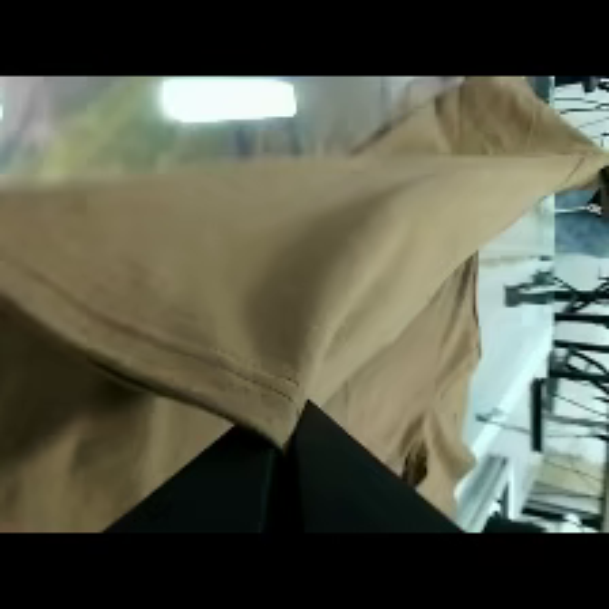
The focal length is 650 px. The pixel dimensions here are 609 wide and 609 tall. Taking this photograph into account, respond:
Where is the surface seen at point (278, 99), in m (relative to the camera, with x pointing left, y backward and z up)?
(0.003, -0.368, 0.122)

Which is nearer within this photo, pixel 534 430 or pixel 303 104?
pixel 303 104

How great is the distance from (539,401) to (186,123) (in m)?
1.050

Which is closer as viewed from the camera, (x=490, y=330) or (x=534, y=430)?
(x=490, y=330)

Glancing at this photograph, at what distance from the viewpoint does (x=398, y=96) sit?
50.7cm

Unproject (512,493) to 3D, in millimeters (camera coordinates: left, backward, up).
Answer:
(-347, -991, -271)

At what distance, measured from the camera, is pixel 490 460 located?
0.918 m

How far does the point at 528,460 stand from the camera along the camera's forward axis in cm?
117.0

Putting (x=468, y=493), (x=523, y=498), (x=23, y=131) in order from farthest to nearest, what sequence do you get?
(x=523, y=498), (x=468, y=493), (x=23, y=131)

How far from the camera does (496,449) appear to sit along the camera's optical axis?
3.082 ft

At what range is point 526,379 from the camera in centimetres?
107.4

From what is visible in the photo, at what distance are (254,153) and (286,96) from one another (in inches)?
1.88

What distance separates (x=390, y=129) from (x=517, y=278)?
54.1cm

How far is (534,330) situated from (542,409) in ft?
0.612

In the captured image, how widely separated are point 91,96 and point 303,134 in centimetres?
16.3

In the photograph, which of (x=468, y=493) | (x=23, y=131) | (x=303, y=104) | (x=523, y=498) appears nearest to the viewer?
(x=23, y=131)

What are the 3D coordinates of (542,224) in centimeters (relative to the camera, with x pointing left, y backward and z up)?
(-42.7, -107.8, 15.0)

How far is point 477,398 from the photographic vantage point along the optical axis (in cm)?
84.0

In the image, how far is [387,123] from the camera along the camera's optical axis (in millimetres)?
495

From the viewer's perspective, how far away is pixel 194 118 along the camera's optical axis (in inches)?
12.16

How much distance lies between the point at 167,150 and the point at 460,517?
674mm

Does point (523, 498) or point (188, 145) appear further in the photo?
point (523, 498)

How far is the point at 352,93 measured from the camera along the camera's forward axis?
44.3cm
